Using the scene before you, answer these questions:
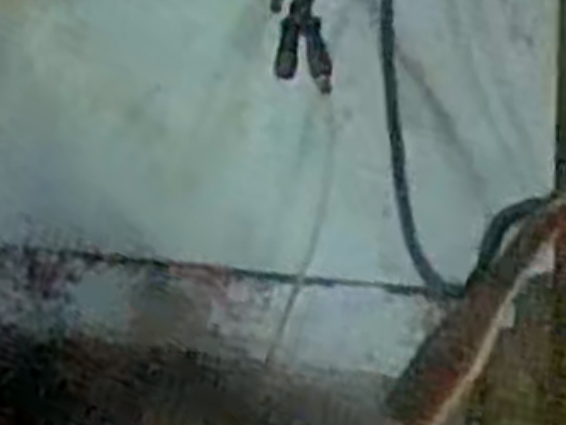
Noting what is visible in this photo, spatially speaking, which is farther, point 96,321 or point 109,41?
point 96,321

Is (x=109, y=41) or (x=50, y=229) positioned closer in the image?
(x=109, y=41)

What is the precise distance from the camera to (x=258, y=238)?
199.9 cm

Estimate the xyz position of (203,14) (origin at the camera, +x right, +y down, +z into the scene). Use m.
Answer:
(-0.120, -0.300, 1.855)

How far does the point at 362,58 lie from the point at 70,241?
31.16 inches

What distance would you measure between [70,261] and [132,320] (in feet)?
0.490

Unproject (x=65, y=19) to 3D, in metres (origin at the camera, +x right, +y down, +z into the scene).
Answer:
(-0.330, -0.294, 1.885)

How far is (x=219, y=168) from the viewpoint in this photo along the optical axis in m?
1.976

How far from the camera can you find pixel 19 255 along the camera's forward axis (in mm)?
2195

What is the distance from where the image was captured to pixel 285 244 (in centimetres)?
199.4

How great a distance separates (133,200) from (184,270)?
144 mm

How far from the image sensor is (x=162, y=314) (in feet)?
6.889

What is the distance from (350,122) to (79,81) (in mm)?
559

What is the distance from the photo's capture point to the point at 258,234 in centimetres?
199.8

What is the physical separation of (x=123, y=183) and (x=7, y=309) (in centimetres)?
35.0

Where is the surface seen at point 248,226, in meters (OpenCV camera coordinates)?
(-0.056, 0.022, 2.000)

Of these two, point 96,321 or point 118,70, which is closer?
point 118,70

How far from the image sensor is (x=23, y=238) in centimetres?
217.3

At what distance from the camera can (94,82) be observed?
193.3cm

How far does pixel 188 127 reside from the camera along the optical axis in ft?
6.407

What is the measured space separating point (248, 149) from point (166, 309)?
344mm
